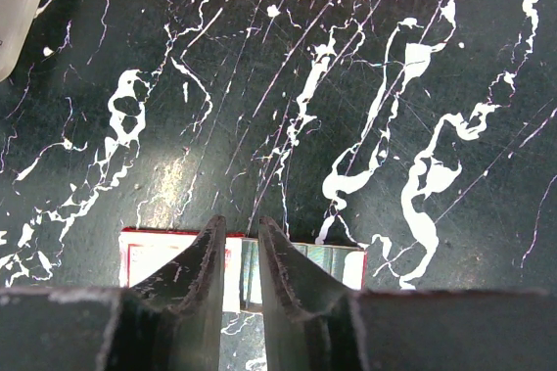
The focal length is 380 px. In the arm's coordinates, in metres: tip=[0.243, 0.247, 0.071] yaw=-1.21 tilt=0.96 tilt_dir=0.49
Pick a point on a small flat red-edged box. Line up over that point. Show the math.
Small flat red-edged box: pixel (165, 252)
Where the gripper would land: (264, 223)
Error right in the picture ≈ -0.053 m
Error up in the picture ≈ -0.015 m
Picture right, in the arm's axes = (cos(yaw), sin(yaw)) = (cos(-1.21), sin(-1.21)) = (0.353, -0.936)
Picture up, in the arm's axes = (-sin(yaw), cos(yaw)) = (0.936, 0.353)
Move = error right · picture right + error up · picture up = -0.053 · (0.353, -0.936) + (-0.015) · (0.936, 0.353) = (-0.033, 0.044) m
New position = tip + move = (0.243, 0.247) + (-0.033, 0.044) = (0.210, 0.291) m
Distance to move = √((-0.033)² + 0.044²) = 0.055 m
Lined up to begin with (within 0.02 m)? 0.055 ≥ 0.02, so no
